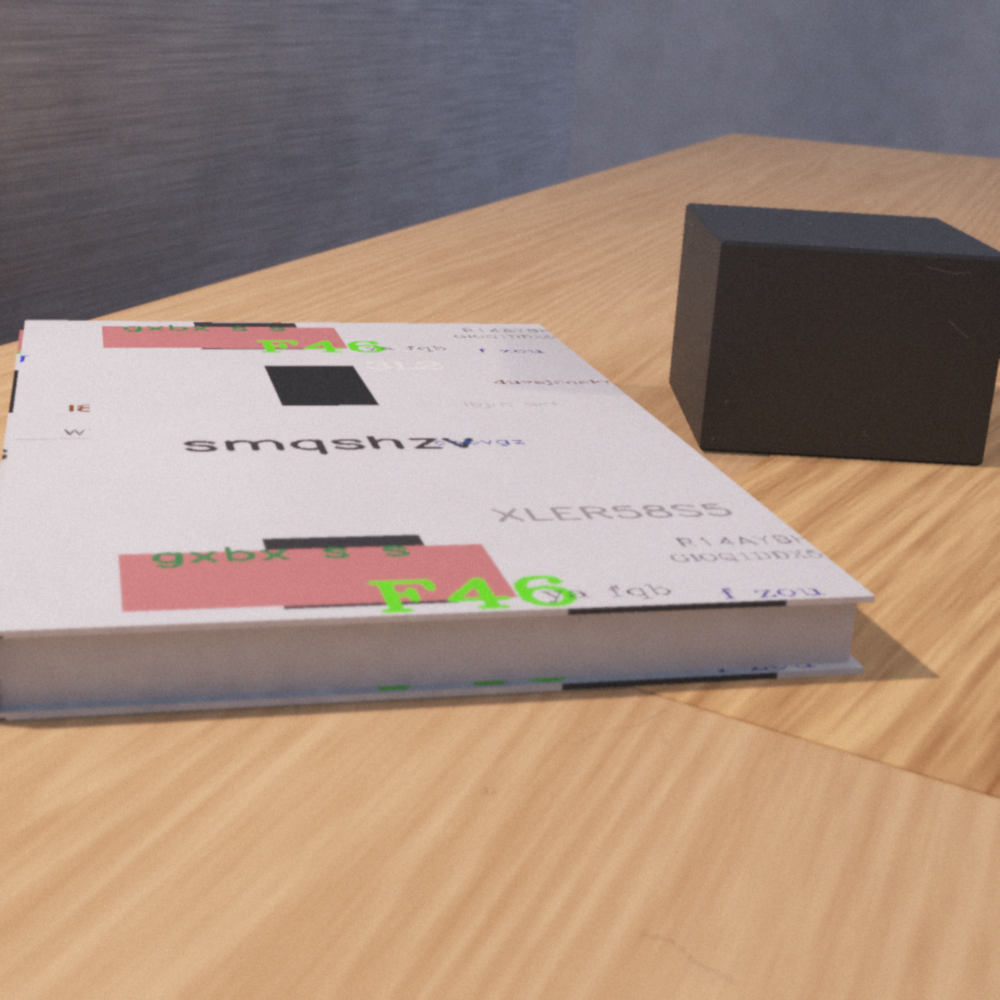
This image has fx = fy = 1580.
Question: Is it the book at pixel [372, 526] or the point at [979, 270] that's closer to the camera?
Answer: book at pixel [372, 526]

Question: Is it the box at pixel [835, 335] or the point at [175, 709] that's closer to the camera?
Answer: point at [175, 709]

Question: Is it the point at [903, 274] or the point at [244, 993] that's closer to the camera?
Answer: point at [244, 993]

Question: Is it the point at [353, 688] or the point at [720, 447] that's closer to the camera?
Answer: point at [353, 688]

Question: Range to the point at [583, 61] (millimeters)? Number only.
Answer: 2938

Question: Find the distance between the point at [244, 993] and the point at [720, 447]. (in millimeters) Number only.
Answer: 205

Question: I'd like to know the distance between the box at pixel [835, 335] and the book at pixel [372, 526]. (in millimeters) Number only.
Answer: 129

